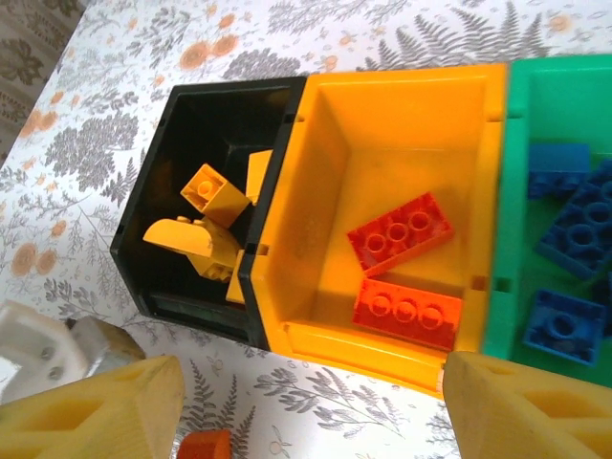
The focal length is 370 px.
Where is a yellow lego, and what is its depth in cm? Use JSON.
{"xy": [258, 160], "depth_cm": 29.7}
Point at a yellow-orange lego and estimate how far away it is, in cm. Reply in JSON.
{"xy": [215, 198], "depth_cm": 28.9}
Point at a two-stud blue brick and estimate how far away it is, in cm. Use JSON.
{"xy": [566, 324], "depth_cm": 19.6}
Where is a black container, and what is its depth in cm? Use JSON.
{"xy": [217, 123], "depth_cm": 32.2}
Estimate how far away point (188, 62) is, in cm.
43.4
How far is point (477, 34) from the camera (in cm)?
30.3
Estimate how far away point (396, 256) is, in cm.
24.0
